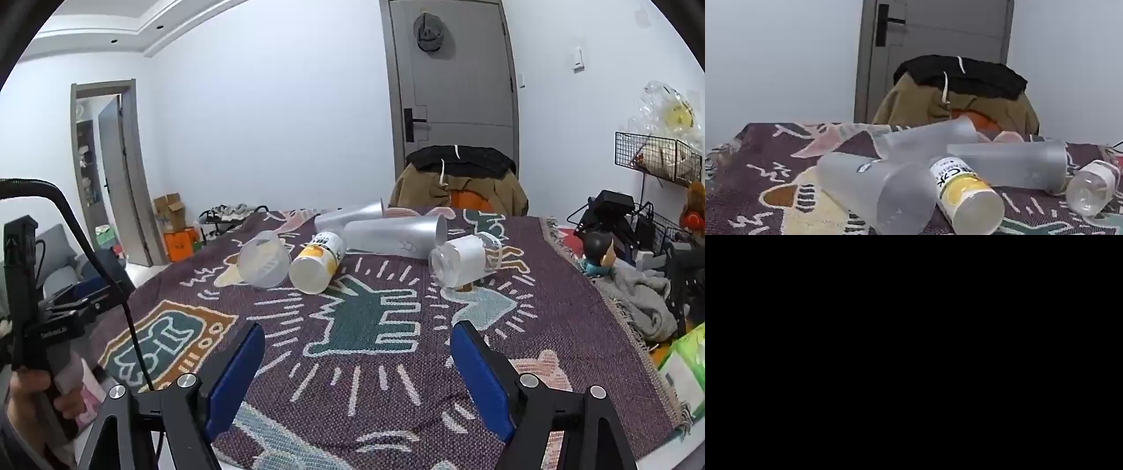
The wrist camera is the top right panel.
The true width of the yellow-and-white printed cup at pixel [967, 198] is 5.6 centimeters.
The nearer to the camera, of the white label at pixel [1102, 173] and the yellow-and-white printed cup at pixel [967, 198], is the yellow-and-white printed cup.
